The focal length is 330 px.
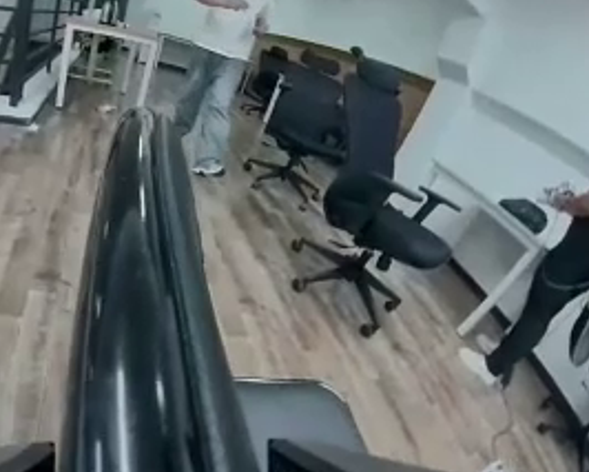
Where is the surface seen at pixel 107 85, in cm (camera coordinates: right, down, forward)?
(-208.5, -190.4, 347.0)

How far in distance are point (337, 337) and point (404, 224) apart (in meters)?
0.596

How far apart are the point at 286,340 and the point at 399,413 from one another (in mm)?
550

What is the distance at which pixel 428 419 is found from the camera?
4.479 feet

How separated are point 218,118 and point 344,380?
5.891 ft

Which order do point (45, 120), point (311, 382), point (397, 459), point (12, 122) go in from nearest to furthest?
point (311, 382) < point (397, 459) < point (12, 122) < point (45, 120)

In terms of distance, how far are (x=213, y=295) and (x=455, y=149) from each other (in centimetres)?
296.2

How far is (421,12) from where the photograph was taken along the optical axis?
12.123 feet

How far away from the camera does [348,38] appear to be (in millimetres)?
4553

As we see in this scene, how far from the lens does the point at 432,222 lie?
3531 millimetres

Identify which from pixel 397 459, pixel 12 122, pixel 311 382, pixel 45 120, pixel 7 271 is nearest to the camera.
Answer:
pixel 311 382

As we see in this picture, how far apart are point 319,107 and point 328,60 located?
53.8 cm

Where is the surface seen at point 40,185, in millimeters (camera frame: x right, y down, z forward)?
(-1190, -289, 1310)

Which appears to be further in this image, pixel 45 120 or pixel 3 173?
pixel 45 120

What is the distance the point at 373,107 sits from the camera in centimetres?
169.9

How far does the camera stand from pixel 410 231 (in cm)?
159.8

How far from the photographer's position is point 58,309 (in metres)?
0.839

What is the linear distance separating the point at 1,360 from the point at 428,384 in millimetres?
1747

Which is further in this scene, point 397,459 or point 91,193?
point 91,193

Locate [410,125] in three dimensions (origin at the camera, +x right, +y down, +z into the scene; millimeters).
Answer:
(1283, -1178, 3793)

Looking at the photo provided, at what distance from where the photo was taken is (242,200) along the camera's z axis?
2215mm

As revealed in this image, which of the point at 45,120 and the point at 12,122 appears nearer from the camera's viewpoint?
the point at 12,122

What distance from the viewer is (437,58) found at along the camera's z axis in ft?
10.920
